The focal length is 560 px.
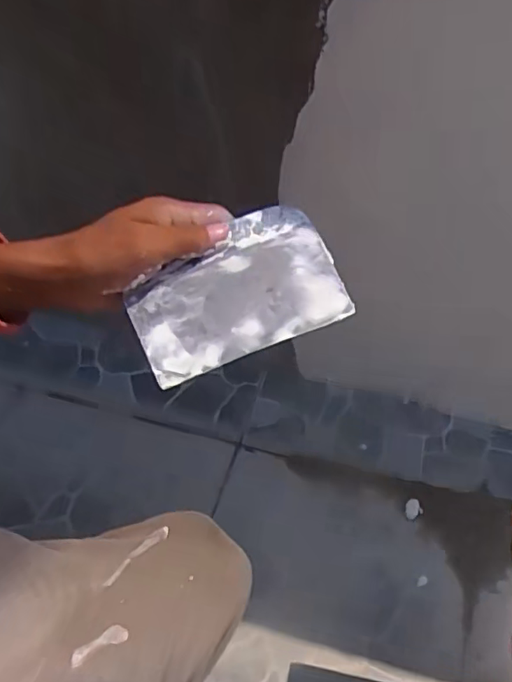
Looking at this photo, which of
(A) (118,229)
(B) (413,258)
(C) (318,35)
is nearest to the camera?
(A) (118,229)

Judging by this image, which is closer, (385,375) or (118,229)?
(118,229)

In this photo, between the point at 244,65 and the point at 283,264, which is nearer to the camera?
the point at 283,264

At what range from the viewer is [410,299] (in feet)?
2.584

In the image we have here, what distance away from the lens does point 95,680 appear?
1.344 feet

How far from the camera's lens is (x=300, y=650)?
0.701 m

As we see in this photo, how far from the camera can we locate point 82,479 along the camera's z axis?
0.887 metres

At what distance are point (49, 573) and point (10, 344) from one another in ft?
1.869

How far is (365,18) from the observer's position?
50.4 centimetres

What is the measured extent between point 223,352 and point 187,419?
0.555 meters

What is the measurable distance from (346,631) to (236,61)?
2.266ft

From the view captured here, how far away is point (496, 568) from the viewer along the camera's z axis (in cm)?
75.5

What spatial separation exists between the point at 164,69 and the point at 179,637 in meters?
0.563

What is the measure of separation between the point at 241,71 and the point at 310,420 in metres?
0.512

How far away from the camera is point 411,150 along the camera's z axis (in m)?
0.618

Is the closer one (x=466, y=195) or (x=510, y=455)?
(x=466, y=195)

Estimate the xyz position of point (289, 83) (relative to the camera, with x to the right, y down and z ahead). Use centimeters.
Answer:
(3.5, -25.0, 58.3)

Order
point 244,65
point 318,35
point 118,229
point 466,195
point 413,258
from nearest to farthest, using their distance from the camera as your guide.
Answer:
point 118,229 < point 318,35 < point 244,65 < point 466,195 < point 413,258

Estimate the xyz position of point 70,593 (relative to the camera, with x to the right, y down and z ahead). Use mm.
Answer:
(-150, 205, 446)

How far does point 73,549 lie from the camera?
48.2 cm

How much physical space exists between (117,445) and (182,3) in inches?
23.93

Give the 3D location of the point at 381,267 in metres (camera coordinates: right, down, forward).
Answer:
(0.168, -0.096, 0.752)

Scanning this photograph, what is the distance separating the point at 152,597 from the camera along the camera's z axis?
17.35 inches
